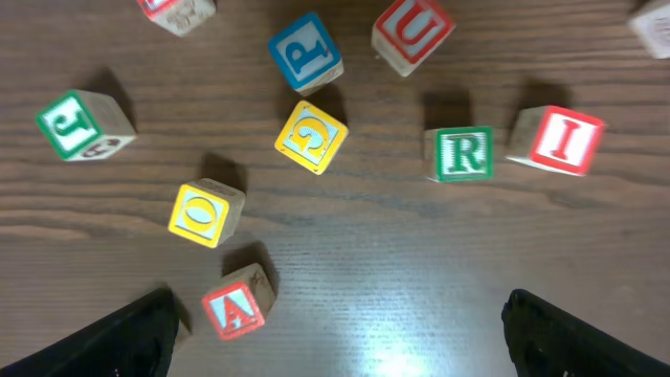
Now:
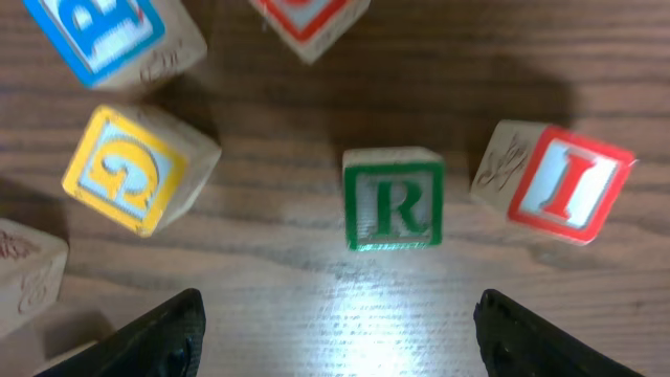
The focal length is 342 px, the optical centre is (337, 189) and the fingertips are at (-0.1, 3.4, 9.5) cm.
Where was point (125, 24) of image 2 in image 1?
[319, 57]
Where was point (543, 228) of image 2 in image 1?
[552, 166]
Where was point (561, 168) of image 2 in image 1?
[560, 129]
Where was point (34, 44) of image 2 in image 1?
[240, 71]
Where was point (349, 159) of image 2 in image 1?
[431, 131]
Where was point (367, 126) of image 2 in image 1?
[439, 114]
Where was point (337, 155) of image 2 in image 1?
[421, 133]
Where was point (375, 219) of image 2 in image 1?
[452, 161]
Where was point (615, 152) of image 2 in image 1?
[592, 119]
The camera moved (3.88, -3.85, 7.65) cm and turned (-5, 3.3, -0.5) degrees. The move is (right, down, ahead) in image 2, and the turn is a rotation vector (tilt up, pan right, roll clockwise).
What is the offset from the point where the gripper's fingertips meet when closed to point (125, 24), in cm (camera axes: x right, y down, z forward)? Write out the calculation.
Same point in image 1: (319, 57)
Lens distortion: small
Corrected for the turn = (319, 57) rotated by (5, -3.3, 0.5) degrees = (299, 20)
Disparity in x = 299 - 125 = 174 px
Pixels from centre = 299 - 337 = -38 px
Depth = (focal length * move right - pixels from centre * move ahead) / disparity = (342 * 3.88 - (-38) * 7.65) / 174 = (1326.96 - (-290.7)) / 174 = 1617.66 / 174 = 9.3 cm
Right of the camera = (x - centre x) * depth / focal length = (125 - 337) * 9.3 / 342 = -5.8 cm
Down from the camera = (y - centre y) * depth / focal length = (24 - 189) * 9.3 / 342 = -4.5 cm
From the fingertips = (right, down, depth) - fingertips = (-5.8, -4.5, 9.3) - (-0.1, 3.4, 9.5) = (-5.7, -7.9, -0.2) cm
Would the fingertips close on that exact spot? no
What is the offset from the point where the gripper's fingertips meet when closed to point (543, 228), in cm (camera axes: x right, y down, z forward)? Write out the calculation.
Same point in image 1: (552, 166)
Lens distortion: small
Corrected for the turn = (552, 166) rotated by (5, -3.3, 0.5) degrees = (528, 139)
Disparity in y = 139 - 228 = -89 px
Pixels from centre = 139 - 189 = -50 px
Depth = (focal length * move down - pixels from centre * move ahead) / disparity = (342 * (-3.85) - (-50) * 7.65) / (-89) = (-1316.7 - (-382.5)) / (-89) = -934.2 / (-89) = 10.5 cm
Right of the camera = (x - centre x) * depth / focal length = (543 - 337) * 10.5 / 342 = 6.3 cm
Down from the camera = (y - centre y) * depth / focal length = (228 - 189) * 10.5 / 342 = 1.2 cm
From the fingertips = (right, down, depth) - fingertips = (6.3, 1.2, 10.5) - (-0.1, 3.4, 9.5) = (6.4, -2.2, 1.0) cm
Would the fingertips close on that exact spot? no
